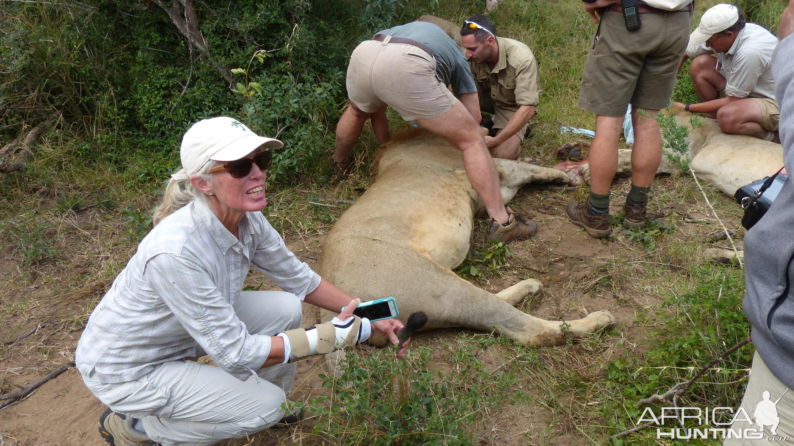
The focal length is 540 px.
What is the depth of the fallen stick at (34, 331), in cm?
341.8
